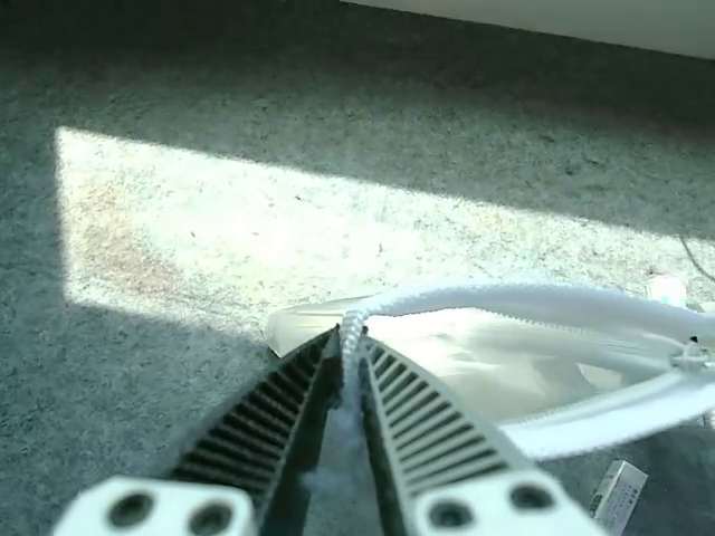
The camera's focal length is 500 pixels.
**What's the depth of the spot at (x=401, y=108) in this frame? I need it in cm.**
Maybe 36.5 centimetres.

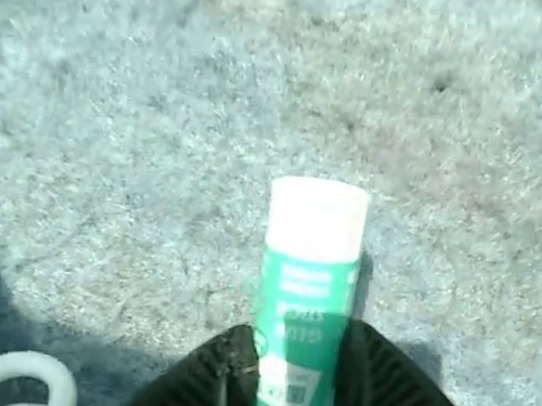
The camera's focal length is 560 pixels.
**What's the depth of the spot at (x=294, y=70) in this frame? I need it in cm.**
Maybe 16.7 centimetres.

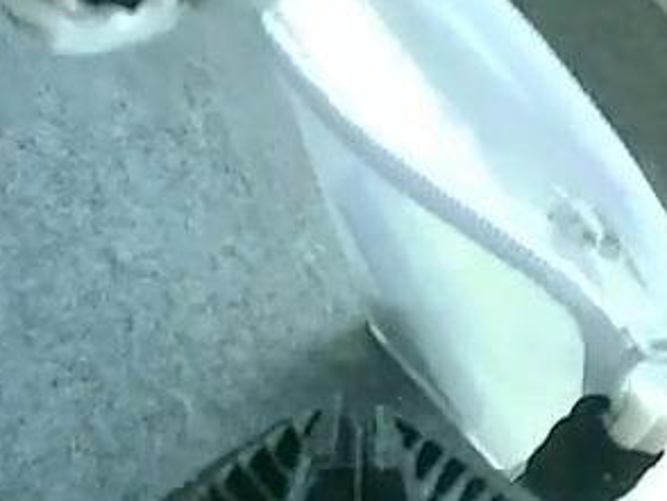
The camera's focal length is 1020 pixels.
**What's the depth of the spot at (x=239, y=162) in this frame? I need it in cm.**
Maybe 41.0 centimetres.

